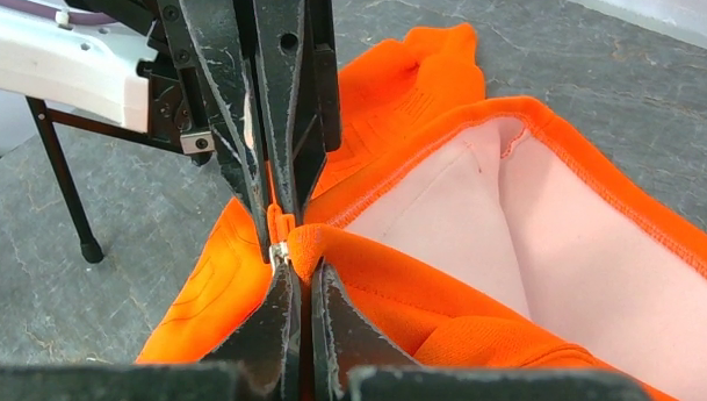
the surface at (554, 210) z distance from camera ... 35.6 cm
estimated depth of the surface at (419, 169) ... 34.6 cm
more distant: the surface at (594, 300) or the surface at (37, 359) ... the surface at (37, 359)
